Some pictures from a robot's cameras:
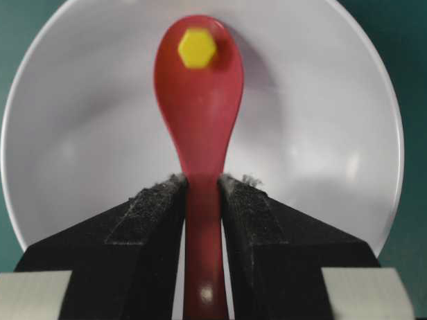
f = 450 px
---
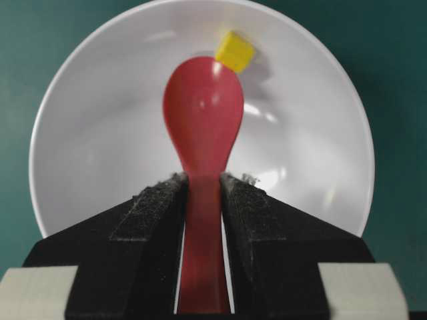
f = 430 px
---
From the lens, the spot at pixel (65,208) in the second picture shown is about 0.208 m away.
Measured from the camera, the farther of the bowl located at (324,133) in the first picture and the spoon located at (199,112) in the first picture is the bowl.
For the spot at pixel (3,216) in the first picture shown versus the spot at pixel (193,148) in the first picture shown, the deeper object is the spot at pixel (3,216) in the first picture shown.
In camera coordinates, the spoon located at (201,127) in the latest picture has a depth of 0.166 m.
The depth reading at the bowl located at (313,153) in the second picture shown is 0.218 m.
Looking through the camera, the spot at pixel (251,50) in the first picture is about 0.201 m away.
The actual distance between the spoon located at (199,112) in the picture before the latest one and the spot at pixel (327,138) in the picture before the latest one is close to 0.062 m.
